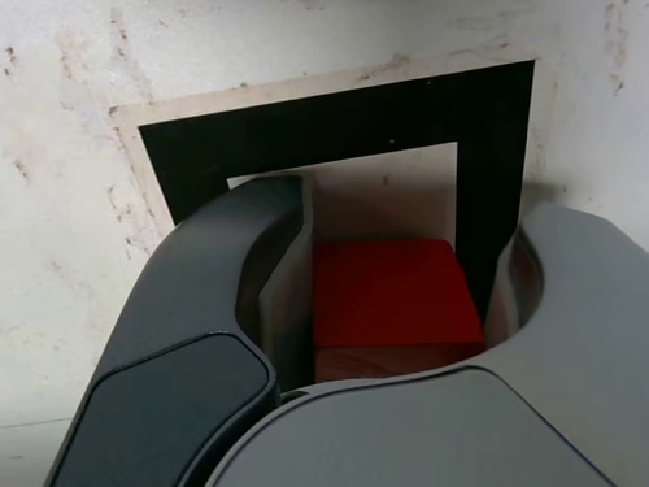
> At what distance from the camera does the surface at (x=506, y=86) appear? Answer in centimetres. Tell me briefly.
Roughly 12.2 cm.
> Estimate depth: the surface at (x=560, y=90). Answer in centimetres. Tell me briefly.
Around 12.4 cm.
> is the surface at (x=445, y=255) closer than 19 cm to the camera
(Y/N)
Y.
> Report the point-to-point distance between the surface at (x=445, y=255) and the surface at (x=540, y=182). Answer in centimetres. Tell me briefly.
Roughly 3.2 cm.
